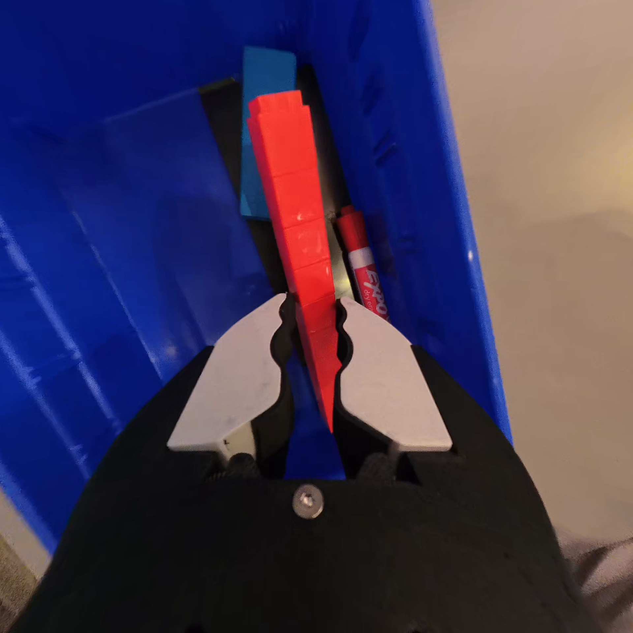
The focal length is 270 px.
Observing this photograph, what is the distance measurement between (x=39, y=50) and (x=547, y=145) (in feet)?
0.98

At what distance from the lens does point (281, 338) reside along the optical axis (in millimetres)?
101

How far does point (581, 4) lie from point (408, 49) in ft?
0.63

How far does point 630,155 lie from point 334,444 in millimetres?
306

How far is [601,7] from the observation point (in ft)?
0.56

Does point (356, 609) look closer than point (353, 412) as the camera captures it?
Yes

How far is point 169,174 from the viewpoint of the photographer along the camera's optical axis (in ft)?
0.59

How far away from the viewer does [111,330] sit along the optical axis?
0.18m

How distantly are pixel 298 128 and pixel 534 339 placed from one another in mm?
241

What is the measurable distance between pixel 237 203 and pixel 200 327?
0.10 m

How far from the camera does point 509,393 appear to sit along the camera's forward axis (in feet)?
0.76

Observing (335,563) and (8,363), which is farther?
(8,363)

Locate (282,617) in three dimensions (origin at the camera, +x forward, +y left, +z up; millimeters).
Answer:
(37, 5, -42)

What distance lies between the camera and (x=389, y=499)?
5.0 centimetres

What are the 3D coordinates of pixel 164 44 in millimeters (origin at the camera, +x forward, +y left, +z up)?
(137, 78, 140)

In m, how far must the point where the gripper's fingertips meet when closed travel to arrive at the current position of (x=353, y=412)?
0.08

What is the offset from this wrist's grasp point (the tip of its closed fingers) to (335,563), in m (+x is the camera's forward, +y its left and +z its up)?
(-0.102, -0.004, -0.048)

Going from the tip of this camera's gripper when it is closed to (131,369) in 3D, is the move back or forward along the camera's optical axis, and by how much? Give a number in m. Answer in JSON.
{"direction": "forward", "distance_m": 0.041}

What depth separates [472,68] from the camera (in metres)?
0.18

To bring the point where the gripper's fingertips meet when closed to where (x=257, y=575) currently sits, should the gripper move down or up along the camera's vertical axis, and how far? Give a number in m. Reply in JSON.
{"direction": "down", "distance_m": 0.048}

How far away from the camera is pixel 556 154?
19.0 cm

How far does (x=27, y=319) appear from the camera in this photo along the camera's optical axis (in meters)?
0.13

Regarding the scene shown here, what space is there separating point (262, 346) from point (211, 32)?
16.9 cm

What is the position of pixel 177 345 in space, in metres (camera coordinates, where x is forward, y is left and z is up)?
(0.204, 0.107, -0.022)

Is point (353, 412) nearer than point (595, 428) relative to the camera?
Yes

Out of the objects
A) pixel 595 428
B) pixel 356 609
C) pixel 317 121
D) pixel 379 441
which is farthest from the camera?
pixel 595 428

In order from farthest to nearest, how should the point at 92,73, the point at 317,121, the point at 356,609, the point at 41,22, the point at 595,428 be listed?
1. the point at 595,428
2. the point at 317,121
3. the point at 92,73
4. the point at 41,22
5. the point at 356,609
